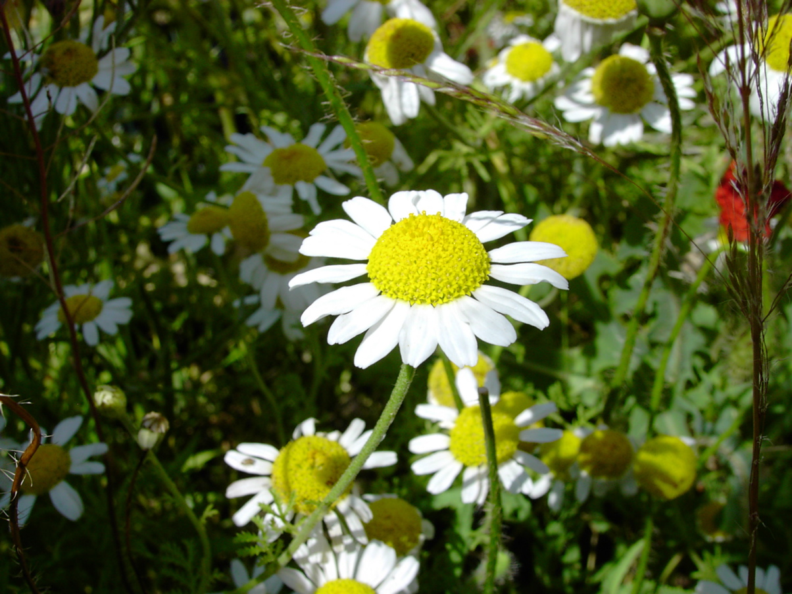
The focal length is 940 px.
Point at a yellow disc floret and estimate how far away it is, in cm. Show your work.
Location: (427, 260)
Opposite edges: (369, 261), (488, 260)
Span in pixels = sqrt((488 - 369)^2 + (261 - 260)^2) = 119 px
True span ≈ 1.2 cm
Depth = focal length * true span / span in pixels = 940 * 1.2 / 119 = 9.5 cm
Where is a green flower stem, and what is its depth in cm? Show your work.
Location: (663, 223)
Opposite edges: (606, 420), (663, 33)
Span in pixels = sqrt((663 - 606)^2 + (420 - 33)^2) = 391 px
True span ≈ 5.1 cm
Depth = focal length * true span / span in pixels = 940 * 5.1 / 391 = 12.3 cm
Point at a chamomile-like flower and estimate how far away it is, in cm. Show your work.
Location: (425, 278)
Opposite edges: (297, 275), (566, 280)
Span in pixels = sqrt((566 - 297)^2 + (280 - 275)^2) = 269 px
True span ≈ 2.7 cm
Depth = focal length * true span / span in pixels = 940 * 2.7 / 269 = 9.4 cm
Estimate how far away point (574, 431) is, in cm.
13.7
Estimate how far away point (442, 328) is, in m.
0.090
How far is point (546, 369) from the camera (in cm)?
16.4
